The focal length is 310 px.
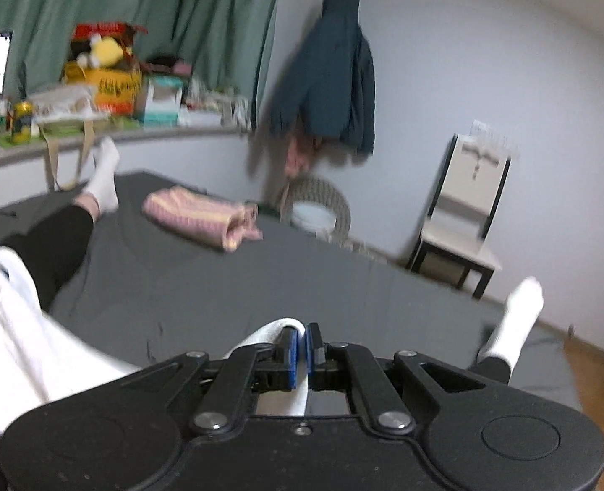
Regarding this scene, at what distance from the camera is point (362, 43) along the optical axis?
1.370 m

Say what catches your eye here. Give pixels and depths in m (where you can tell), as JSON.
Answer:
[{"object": "chair", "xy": [464, 201], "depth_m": 1.526}, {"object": "sheet", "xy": [255, 284], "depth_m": 0.565}, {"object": "striped cloth", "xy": [205, 218], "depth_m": 0.636}, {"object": "dark jacket", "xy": [330, 71], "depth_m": 1.343}, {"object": "white garment", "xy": [8, 335]}]

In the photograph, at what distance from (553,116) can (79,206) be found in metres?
2.087

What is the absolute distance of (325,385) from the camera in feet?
0.326

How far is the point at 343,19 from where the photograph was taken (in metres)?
1.295

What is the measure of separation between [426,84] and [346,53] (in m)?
0.483

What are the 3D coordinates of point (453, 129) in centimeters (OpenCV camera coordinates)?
(82.4, -64.2, 149.2)

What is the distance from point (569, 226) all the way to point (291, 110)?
1679 mm

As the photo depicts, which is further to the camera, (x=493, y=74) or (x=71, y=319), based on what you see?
(x=493, y=74)

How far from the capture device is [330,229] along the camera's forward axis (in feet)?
5.332

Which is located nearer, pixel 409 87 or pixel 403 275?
pixel 403 275

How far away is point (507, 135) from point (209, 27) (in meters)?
1.708

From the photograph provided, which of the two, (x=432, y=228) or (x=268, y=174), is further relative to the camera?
(x=268, y=174)

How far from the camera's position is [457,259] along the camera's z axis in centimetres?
127.8

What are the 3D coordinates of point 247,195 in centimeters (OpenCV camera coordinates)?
(-31.7, -29.5, 180.8)

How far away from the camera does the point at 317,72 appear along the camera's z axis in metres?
1.307

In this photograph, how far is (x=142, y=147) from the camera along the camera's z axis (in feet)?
3.240

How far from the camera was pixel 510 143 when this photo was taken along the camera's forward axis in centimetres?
137.5
